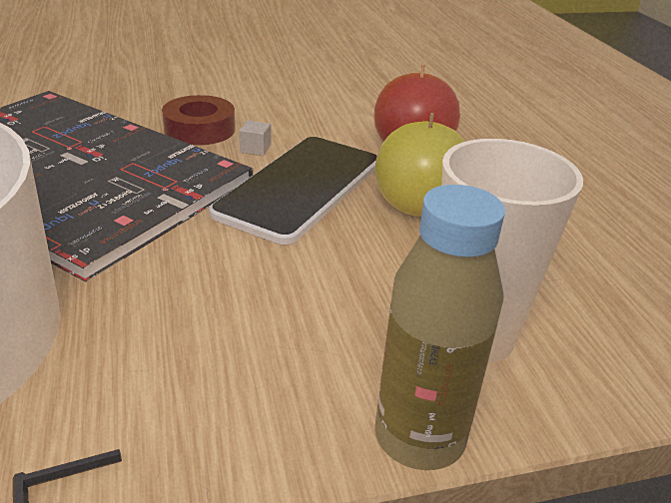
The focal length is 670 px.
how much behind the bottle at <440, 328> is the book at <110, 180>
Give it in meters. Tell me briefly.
The book at <110, 180> is farther by 0.22 m.
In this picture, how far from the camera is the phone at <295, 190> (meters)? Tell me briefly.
Roughly 0.49 m.
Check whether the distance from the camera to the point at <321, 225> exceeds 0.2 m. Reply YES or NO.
YES.
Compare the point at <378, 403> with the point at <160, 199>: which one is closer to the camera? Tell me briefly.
The closer one is the point at <378, 403>.
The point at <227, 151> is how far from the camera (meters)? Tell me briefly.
I'd say 0.55 m.
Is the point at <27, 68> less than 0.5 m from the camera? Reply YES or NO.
NO.
